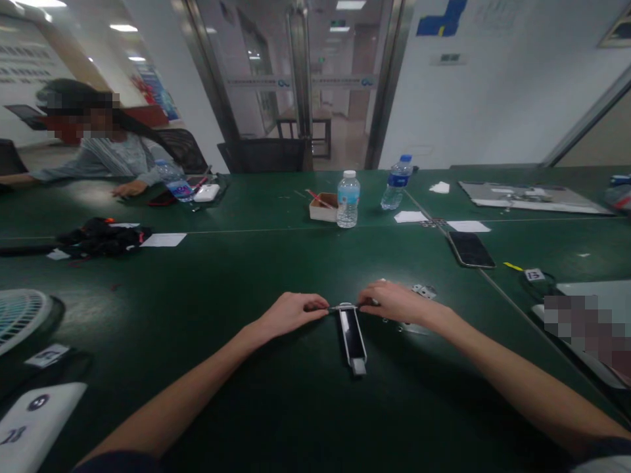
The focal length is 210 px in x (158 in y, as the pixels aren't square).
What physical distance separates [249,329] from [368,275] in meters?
0.321

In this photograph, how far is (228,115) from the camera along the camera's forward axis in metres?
2.391

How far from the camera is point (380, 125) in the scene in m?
2.439

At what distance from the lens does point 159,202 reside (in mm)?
889

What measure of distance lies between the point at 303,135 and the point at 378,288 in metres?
2.709

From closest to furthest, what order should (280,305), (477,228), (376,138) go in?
(280,305) < (477,228) < (376,138)

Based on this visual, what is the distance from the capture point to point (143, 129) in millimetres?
1169

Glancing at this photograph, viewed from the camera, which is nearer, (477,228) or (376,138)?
(477,228)

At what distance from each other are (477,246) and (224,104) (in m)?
2.937

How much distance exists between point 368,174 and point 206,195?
0.711m

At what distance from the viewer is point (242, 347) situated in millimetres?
289

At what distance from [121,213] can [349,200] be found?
88.3 cm

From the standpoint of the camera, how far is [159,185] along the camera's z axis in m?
1.019

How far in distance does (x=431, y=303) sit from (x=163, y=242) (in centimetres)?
71.2

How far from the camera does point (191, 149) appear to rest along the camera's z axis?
4.843 ft

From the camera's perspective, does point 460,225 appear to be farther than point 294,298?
Yes

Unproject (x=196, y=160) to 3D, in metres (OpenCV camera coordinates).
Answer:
(-0.818, -0.692, 1.478)

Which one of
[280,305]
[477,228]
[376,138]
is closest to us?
[280,305]

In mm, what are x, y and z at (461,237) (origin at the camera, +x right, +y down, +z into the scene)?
(422, 3, 588)

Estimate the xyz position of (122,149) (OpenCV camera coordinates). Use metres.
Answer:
(-1.024, -0.615, 1.153)

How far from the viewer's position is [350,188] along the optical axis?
1.818 ft

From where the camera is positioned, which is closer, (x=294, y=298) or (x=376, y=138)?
(x=294, y=298)

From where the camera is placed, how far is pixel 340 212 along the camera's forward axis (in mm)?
648
